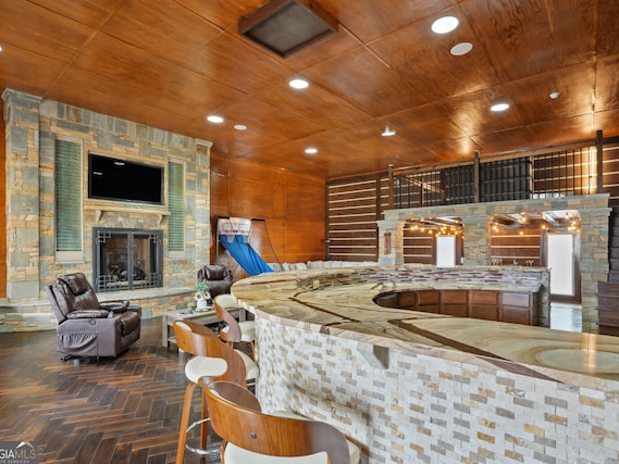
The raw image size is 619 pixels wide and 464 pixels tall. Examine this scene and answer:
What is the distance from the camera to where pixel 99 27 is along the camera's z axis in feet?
11.7

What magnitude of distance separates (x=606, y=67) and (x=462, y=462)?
16.7 ft

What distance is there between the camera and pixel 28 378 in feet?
11.6

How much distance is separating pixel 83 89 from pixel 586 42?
6.33 metres

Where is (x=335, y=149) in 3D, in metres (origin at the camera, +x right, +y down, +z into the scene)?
(0.61, -1.91, 8.05)

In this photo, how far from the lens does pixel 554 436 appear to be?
3.60 feet

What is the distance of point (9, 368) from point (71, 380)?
91 centimetres

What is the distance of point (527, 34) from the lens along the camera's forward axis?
138 inches

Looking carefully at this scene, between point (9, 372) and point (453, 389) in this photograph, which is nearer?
point (453, 389)

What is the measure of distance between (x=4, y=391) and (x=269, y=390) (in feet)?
9.25

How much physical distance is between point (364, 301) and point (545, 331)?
1185mm

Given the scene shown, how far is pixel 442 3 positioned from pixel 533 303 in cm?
351

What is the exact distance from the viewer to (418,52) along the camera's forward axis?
3899mm

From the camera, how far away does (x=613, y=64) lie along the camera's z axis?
13.5 ft

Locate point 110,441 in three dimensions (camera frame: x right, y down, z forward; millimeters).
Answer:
(-1396, 1475, 2481)

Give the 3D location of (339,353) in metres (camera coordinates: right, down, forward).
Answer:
(0.14, 0.57, 1.63)

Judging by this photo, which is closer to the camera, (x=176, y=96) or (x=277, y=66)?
(x=277, y=66)

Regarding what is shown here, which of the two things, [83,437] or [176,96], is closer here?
[83,437]

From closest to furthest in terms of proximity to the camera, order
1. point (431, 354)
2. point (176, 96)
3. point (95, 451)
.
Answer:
point (431, 354) → point (95, 451) → point (176, 96)

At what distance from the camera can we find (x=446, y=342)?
4.19ft

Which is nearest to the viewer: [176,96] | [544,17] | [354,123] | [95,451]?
[95,451]

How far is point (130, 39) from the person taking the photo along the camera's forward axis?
12.2 feet

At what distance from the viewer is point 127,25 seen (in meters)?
3.49
